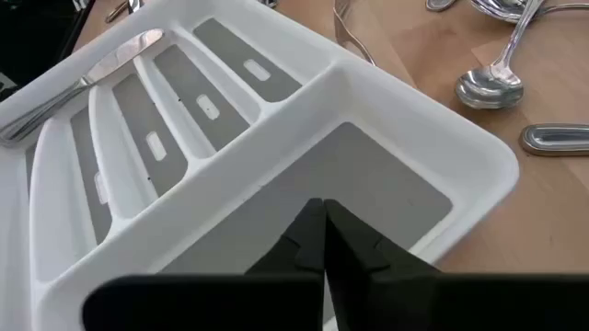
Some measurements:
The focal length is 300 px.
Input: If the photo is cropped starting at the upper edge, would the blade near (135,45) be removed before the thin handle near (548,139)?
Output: Yes
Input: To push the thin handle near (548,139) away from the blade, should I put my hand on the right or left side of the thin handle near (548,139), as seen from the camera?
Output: Left
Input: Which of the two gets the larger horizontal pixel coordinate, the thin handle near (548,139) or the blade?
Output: The thin handle
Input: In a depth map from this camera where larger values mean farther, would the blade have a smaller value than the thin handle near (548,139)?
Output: No
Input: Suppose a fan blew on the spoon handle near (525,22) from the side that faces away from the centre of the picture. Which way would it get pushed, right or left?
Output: Left
